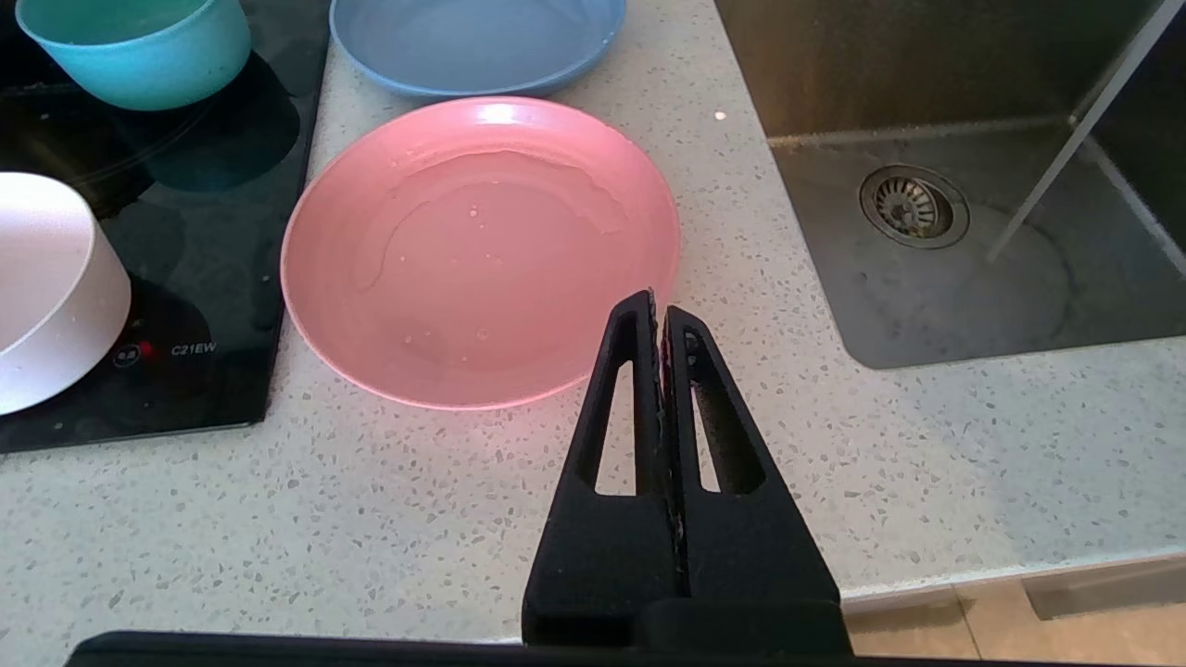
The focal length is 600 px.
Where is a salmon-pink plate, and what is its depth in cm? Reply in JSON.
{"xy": [484, 223], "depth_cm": 34.2}
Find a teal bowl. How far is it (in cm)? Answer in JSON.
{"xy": [150, 52], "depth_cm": 35.8}
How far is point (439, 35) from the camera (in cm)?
43.6
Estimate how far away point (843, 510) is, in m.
0.256
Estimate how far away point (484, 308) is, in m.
0.310
